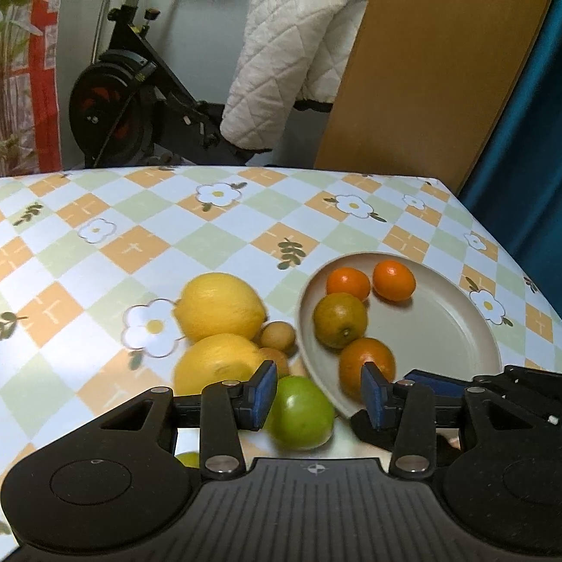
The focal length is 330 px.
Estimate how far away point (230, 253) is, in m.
0.309
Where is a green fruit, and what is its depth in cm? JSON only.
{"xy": [299, 422], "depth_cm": 18.0}
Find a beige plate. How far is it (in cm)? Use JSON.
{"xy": [438, 332], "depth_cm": 30.0}
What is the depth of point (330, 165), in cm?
64.7
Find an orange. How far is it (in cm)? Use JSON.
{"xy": [393, 279], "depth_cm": 29.5}
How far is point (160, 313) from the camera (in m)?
0.243
